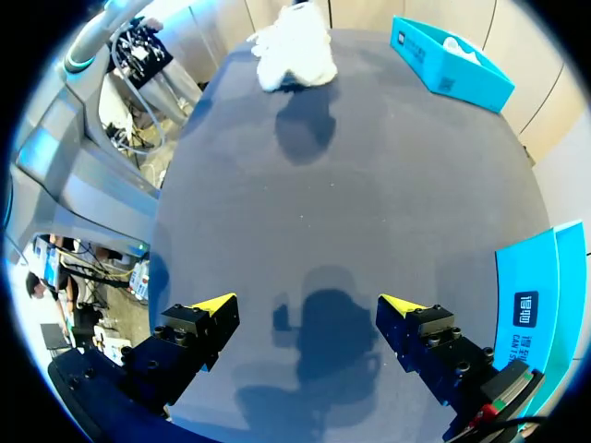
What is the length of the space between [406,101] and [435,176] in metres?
0.203

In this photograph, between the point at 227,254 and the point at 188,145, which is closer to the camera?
the point at 227,254

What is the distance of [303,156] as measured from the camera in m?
0.306

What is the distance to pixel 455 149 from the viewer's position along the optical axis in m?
0.282

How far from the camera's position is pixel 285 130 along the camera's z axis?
1.076 feet

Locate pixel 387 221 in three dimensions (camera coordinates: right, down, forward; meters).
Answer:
(0.112, -0.008, 0.260)

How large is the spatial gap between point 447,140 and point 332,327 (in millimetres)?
398

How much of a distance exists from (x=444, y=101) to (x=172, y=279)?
0.713 metres

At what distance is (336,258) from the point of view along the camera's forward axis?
25.4 cm

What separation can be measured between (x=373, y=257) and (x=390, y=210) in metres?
0.074

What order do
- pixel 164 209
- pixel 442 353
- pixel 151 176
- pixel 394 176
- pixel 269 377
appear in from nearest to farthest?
pixel 442 353 < pixel 269 377 < pixel 394 176 < pixel 164 209 < pixel 151 176

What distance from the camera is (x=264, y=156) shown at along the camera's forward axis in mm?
315

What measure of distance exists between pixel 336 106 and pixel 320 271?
0.316 metres

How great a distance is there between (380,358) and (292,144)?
1.192ft

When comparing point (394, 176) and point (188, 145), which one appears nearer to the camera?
point (394, 176)

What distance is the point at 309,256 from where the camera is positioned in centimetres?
25.9

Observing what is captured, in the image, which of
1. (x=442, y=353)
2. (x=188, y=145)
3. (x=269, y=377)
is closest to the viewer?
(x=442, y=353)

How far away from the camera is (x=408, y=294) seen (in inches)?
8.95

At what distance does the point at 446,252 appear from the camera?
236 millimetres

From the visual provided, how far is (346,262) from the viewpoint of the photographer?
0.251 meters

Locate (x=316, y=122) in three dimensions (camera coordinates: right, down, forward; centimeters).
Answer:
(1.5, -19.6, 32.7)

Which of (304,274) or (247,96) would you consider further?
(247,96)

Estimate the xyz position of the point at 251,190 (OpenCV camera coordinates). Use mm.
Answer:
(-91, -58, 298)
